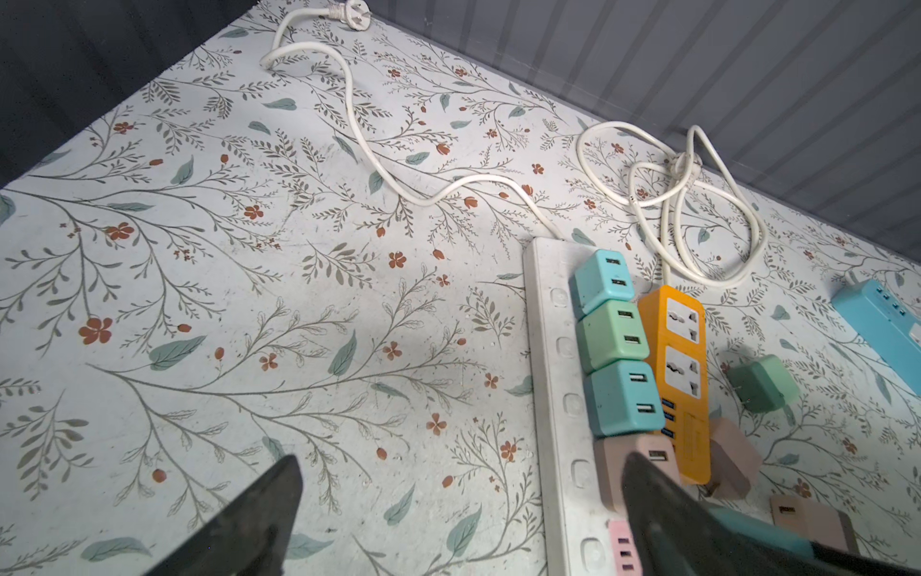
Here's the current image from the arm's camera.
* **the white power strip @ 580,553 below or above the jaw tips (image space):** below
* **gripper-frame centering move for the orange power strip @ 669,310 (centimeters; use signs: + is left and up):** (-19.7, -6.8)
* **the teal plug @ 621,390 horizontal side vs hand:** right
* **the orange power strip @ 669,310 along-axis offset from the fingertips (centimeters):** 19.9
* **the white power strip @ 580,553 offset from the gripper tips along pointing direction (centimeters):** 4.7
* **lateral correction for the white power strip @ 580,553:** right
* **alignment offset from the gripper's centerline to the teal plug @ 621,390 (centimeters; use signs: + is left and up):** (-10.4, -6.2)
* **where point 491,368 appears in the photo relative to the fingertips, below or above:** above
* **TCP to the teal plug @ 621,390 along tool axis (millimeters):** 95
